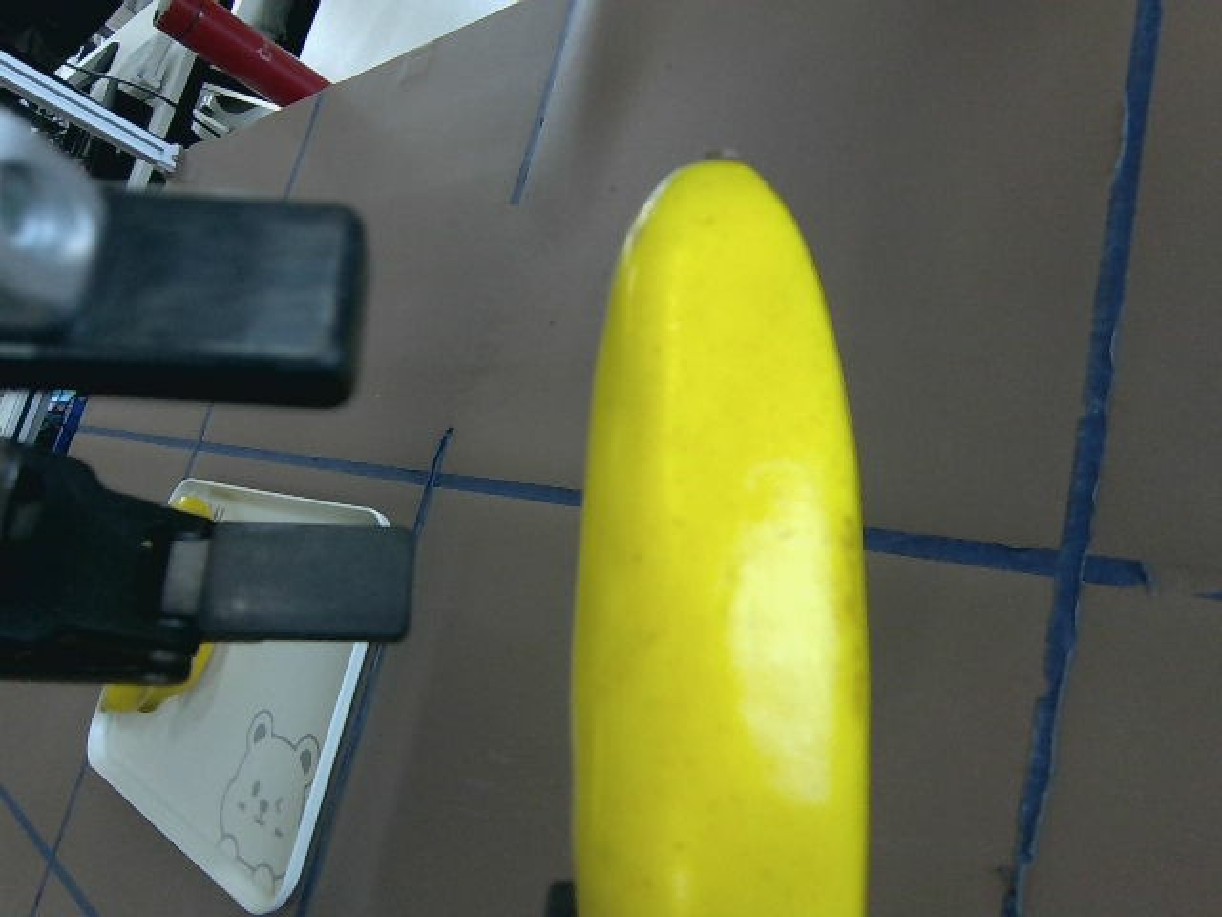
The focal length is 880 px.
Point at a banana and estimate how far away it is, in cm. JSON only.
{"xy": [722, 667], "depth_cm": 9.6}
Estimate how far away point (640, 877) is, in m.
0.096
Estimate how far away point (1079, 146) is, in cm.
36.8
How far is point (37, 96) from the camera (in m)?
1.080
